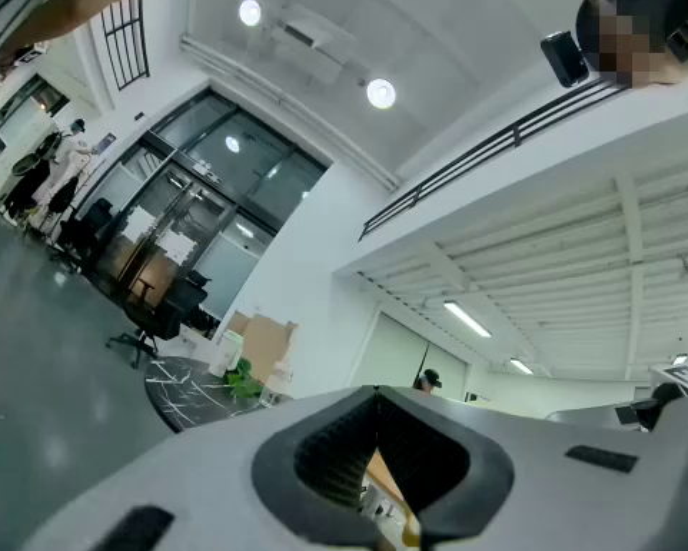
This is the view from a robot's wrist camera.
Q: Does the gap between the lens and the spot at pixel [263, 327] exceed 2.3 meters?
a: No b: Yes
A: b
Q: Does the gap between the lens and the spot at pixel [329, 92] exceed 3 meters?
a: No b: Yes
A: b
Q: Does the gap between the lens and the spot at pixel [235, 206] exceed 2 meters?
a: No b: Yes
A: b
Q: Does the gap between the lens and the spot at pixel [425, 189] exceed 2 meters?
a: No b: Yes
A: b
Q: Does the gap between the lens and the spot at pixel [232, 402] exceed 1.3 meters?
a: No b: Yes
A: a
Q: Does the gap between the lens and the spot at pixel [379, 146] exceed 2 meters?
a: Yes b: No
A: a
Q: Give the 3D distance separating the spot at pixel [232, 402] and the spot at pixel [329, 92].
a: 0.9 meters b: 2.9 meters c: 5.2 meters d: 1.6 meters
A: c
